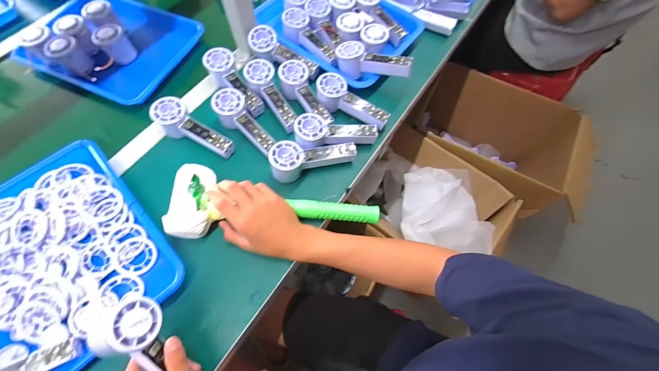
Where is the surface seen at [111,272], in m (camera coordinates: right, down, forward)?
(-0.333, 0.133, 0.433)

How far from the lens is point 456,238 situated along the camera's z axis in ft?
2.727

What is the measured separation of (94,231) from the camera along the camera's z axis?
0.455 m

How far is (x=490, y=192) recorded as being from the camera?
0.905 m

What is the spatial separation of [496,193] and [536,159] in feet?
1.543

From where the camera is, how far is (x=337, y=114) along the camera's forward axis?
577 millimetres

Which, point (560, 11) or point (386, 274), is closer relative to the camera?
point (386, 274)

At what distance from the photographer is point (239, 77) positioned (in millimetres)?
561

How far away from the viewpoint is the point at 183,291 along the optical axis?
444mm

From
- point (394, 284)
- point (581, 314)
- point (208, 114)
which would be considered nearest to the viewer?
point (581, 314)

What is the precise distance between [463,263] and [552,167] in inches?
37.93

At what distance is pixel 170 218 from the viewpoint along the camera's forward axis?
0.433m

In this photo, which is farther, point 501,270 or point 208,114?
point 208,114

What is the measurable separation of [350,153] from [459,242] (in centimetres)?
51.8

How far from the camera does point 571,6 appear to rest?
753mm

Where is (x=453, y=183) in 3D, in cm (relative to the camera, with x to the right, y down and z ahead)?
(37.9, -0.6, 86.7)

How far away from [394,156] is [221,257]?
0.711 meters

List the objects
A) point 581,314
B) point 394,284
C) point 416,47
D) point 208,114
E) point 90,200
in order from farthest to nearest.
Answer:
point 416,47 > point 208,114 > point 90,200 > point 394,284 > point 581,314

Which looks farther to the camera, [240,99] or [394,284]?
[240,99]

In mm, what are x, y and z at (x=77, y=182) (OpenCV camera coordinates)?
(-428, -5, 481)

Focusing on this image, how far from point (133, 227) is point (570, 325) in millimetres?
562

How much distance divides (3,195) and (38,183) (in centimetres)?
5.5

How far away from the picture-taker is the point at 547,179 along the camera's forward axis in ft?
3.420
